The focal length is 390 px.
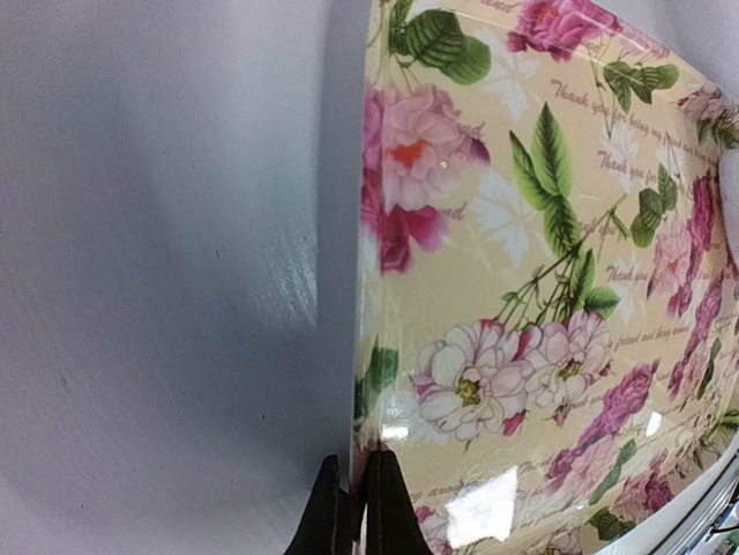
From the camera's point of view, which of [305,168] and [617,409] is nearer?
[305,168]

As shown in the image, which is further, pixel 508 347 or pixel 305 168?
pixel 508 347

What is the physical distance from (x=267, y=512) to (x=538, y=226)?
0.11 m

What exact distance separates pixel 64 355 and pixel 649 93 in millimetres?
195

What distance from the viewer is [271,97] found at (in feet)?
0.25

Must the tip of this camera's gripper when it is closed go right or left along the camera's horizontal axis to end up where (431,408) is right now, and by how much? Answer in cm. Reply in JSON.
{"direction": "right", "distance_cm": 1.9}

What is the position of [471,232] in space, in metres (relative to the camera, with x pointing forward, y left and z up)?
(0.093, -0.027, 0.009)

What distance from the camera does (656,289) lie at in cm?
11.9

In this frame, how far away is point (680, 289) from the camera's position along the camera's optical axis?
0.12m

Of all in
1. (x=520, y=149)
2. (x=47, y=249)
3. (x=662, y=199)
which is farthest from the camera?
(x=662, y=199)

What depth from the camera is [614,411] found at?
0.12 meters

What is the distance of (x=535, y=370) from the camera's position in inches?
4.20

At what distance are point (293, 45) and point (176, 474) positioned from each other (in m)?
0.11

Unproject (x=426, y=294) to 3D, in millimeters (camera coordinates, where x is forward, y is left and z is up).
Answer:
(92, -16, -6)

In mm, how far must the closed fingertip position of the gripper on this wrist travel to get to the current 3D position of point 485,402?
39

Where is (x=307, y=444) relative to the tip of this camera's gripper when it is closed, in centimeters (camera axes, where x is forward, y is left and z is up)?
(0.0, 1.4, 0.7)

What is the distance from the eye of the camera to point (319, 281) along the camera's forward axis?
0.09m

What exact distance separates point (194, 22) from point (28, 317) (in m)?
0.08

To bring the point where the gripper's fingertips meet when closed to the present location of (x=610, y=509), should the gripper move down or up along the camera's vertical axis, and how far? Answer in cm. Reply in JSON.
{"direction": "down", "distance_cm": 7.0}

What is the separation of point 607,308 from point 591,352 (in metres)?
0.01

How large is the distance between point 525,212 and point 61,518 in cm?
16.1

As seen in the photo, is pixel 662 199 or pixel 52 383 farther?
pixel 662 199

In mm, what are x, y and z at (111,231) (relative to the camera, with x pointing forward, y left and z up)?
(72, 53, 8)

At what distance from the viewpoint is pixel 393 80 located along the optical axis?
0.266 feet

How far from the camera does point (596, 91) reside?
9.7 cm

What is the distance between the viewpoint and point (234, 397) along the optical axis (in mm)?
86

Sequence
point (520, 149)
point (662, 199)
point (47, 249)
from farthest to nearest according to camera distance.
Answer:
point (662, 199) > point (520, 149) > point (47, 249)
